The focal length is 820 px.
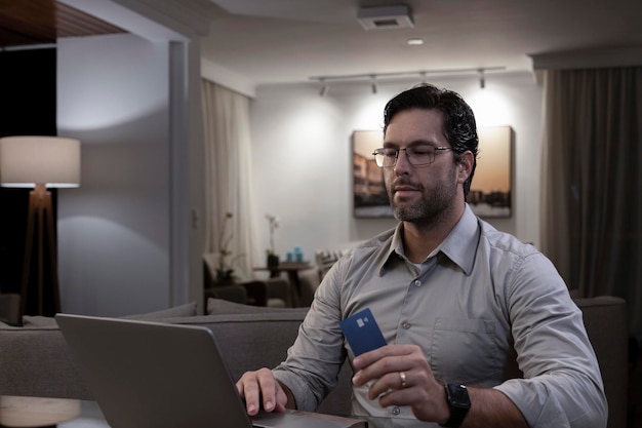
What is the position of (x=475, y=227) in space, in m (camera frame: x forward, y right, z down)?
(1.70, 0.32, 0.03)

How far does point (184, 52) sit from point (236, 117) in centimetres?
277

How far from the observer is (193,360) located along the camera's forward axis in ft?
3.38

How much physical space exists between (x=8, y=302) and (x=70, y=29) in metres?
1.69

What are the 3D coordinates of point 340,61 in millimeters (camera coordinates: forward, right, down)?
(6879, 167, -1277)

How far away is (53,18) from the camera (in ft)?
15.8

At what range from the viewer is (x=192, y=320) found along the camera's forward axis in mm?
2330

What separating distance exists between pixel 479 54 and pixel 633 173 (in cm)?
152

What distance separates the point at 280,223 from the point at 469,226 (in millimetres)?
6484

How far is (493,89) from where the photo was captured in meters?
7.50

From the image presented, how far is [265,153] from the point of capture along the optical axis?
26.8ft

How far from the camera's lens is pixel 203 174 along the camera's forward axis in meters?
5.28

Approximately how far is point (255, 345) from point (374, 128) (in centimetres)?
573

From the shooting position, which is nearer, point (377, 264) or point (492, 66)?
point (377, 264)

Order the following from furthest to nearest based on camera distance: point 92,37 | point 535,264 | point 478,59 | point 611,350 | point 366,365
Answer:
point 478,59 → point 92,37 → point 611,350 → point 535,264 → point 366,365

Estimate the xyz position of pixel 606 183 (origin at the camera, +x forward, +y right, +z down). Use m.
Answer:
(6.37, 2.21, -0.24)

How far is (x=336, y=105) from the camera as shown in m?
7.98

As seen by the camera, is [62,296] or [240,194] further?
[240,194]

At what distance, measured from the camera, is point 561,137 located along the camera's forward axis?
6551 mm

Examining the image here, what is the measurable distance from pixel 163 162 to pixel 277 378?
362 centimetres

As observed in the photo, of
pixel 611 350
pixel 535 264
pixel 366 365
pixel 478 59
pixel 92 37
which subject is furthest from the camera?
pixel 478 59

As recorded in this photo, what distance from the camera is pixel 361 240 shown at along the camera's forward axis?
7953mm

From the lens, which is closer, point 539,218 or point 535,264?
point 535,264
